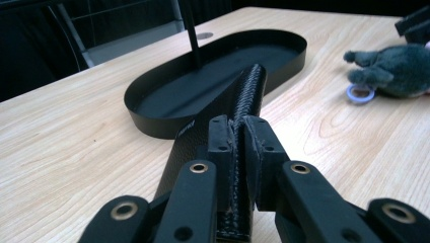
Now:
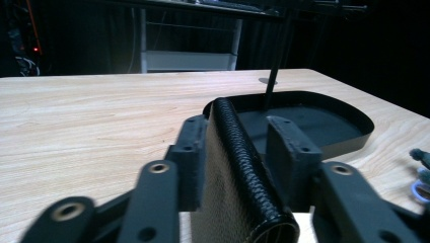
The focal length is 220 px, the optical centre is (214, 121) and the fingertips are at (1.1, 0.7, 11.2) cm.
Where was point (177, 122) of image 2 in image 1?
[109, 114]
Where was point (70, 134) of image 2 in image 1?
out of view
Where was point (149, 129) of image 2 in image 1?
[79, 133]
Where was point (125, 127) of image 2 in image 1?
[52, 141]
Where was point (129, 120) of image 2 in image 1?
[56, 133]
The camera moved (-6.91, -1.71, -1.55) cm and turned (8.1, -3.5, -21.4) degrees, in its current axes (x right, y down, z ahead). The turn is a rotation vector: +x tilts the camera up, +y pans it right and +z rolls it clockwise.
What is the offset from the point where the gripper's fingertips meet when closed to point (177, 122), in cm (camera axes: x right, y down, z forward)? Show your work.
Match in image 1: (109, 114)
Lens distortion: small
Without the rotation = (109, 114) rotated by (-8.1, 3.5, 21.4) degrees = (129, 110)
Shift in x = 129 - 177 = -48 px
Pixels from centre = 129 - 214 = -85 px
Depth = (focal length * move right - pixels from centre * move ahead) / shift = (220 * (-6.91) - (-85) * (-1.55)) / (-48) = (-1520.2 - 131.75) / (-48) = -1651.95 / (-48) = 34.4 cm
Right of the camera = (x - centre x) * depth / focal length = (177 - 214) * 34.4 / 220 = -5.8 cm
Down from the camera = (y - centre y) * depth / focal length = (122 - 121) * 34.4 / 220 = 0.2 cm
From the fingertips = (right, down, depth) - fingertips = (-5.8, 0.2, 34.4) - (1.1, 0.7, 11.2) = (-6.9, -0.5, 23.2) cm
Between the fingers? no
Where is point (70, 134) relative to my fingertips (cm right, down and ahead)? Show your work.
Match in image 1: out of view, so can't triangulate
Depth by eye ≈ 27.6 cm
Right of the camera = (x - centre x) * depth / focal length = (70 - 214) * 27.6 / 220 = -18.1 cm
Down from the camera = (y - centre y) * depth / focal length = (134 - 121) * 27.6 / 220 = 1.6 cm
From the fingertips = (right, down, depth) - fingertips = (-18.1, 1.6, 27.6) - (1.1, 0.7, 11.2) = (-19.2, 0.9, 16.4) cm
Between the fingers? no
